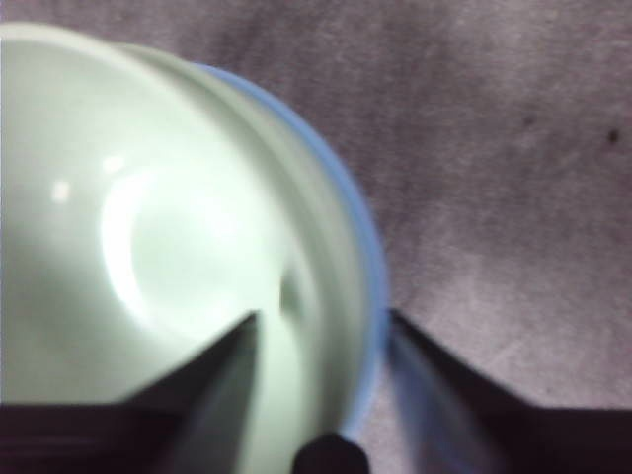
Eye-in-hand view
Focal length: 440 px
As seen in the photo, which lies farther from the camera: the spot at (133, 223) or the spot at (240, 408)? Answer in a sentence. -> Comparing the spot at (240, 408) and the spot at (133, 223), the more distant object is the spot at (133, 223).
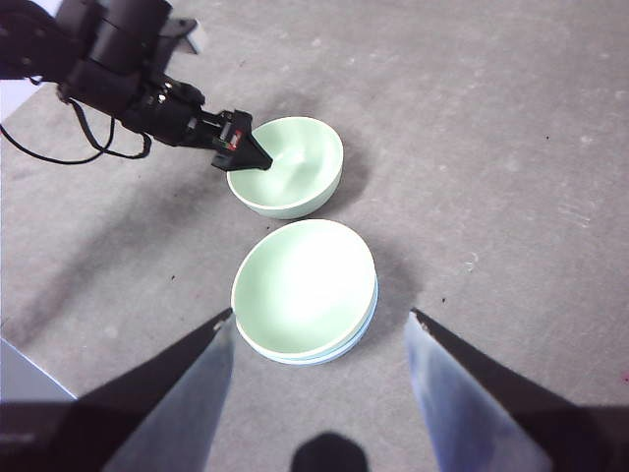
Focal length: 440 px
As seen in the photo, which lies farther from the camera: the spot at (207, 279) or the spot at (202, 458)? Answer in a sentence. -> Comparing the spot at (202, 458) and the spot at (207, 279), the more distant object is the spot at (207, 279).
